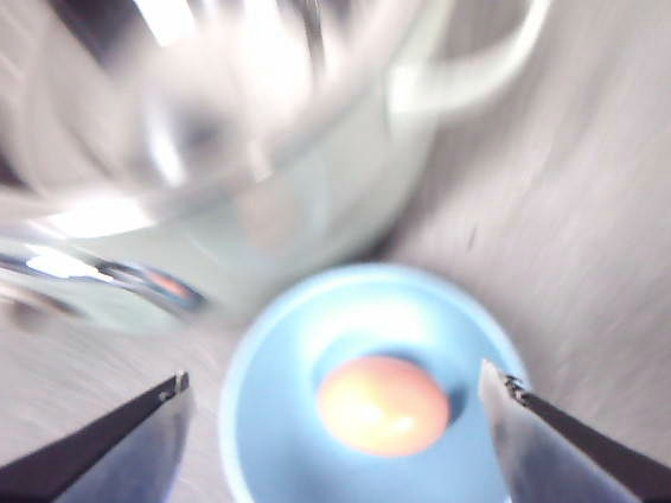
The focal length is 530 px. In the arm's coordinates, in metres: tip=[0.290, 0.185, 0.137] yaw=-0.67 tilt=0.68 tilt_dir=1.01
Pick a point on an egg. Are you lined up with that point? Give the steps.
Egg: pixel (381, 403)
Going straight down, the gripper lands at: (358, 412)
Gap right in the picture ≈ 0.010 m
Gap up in the picture ≈ 0.003 m
Picture right, in the arm's axes = (cos(yaw), sin(yaw)) = (cos(-0.67), sin(-0.67)) = (0.784, -0.621)
Picture up, in the arm's axes = (-sin(yaw), cos(yaw)) = (0.621, 0.784)
Move = gap right * picture right + gap up * picture up = 0.010 * (0.784, -0.621) + 0.003 * (0.621, 0.784) = (0.010, -0.004) m
Target = tip + move = (0.290, 0.185) + (0.010, -0.004) = (0.300, 0.181) m
Length of the move = sqrt(0.010^2 + (-0.004)^2) = 0.011 m
Lined up (within 0.02 m)? 0.011 < 0.02, so yes
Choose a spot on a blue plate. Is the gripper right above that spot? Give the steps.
Blue plate: pixel (435, 501)
Going straight down, the gripper lands at: (358, 412)
Gap right in the picture ≈ 0.032 m
Gap up in the picture ≈ -0.035 m
Picture right, in the arm's axes = (cos(yaw), sin(yaw)) = (cos(-0.67), sin(-0.67)) = (0.784, -0.621)
Picture up, in the arm's axes = (-sin(yaw), cos(yaw)) = (0.621, 0.784)
Move = gap right * picture right + gap up * picture up = 0.032 * (0.784, -0.621) + (-0.035) * (0.621, 0.784) = (0.003, -0.047) m
Target = tip + move = (0.290, 0.185) + (0.003, -0.047) = (0.293, 0.138) m
Length of the move = sqrt(0.003^2 + (-0.047)^2) = 0.047 m
Lined up (within 0.02 m)? 0.047 >= 0.02, so no
